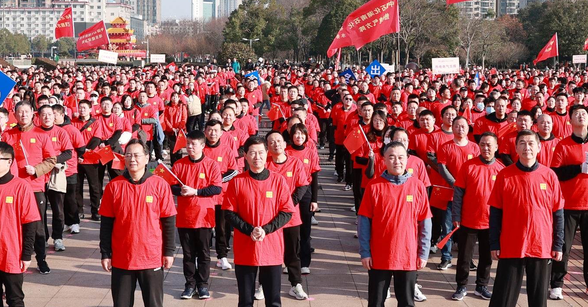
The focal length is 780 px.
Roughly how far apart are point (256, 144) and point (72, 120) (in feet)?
19.0

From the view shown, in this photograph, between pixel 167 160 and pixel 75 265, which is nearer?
pixel 75 265

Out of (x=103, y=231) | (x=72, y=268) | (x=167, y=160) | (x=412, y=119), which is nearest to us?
(x=103, y=231)

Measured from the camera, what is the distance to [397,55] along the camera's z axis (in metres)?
29.2

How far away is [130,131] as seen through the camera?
1073cm

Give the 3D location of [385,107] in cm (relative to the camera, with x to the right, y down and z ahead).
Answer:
(139, -70, 1173)

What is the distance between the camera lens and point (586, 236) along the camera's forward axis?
7.21 metres

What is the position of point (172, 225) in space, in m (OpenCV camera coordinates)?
(-0.89, 0.52, 5.85)

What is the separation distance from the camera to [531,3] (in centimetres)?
7797

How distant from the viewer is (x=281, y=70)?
36.0 meters

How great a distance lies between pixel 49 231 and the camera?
32.9 feet

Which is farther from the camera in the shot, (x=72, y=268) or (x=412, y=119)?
(x=412, y=119)

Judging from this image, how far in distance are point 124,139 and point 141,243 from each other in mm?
3472

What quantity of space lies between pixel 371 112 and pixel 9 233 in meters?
5.42

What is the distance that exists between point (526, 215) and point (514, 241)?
0.21 meters

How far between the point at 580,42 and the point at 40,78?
4182 centimetres

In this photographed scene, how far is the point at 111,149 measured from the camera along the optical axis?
32.0 ft

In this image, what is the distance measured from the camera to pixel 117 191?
5.78m

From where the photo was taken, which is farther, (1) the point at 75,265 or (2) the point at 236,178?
(1) the point at 75,265

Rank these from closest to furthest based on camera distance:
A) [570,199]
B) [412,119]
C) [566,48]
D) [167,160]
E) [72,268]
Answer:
[570,199], [72,268], [412,119], [167,160], [566,48]

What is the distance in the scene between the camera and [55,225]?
921 cm

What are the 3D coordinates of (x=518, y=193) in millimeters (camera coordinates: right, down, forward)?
(1677, 296, 5862)

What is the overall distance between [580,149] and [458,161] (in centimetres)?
119
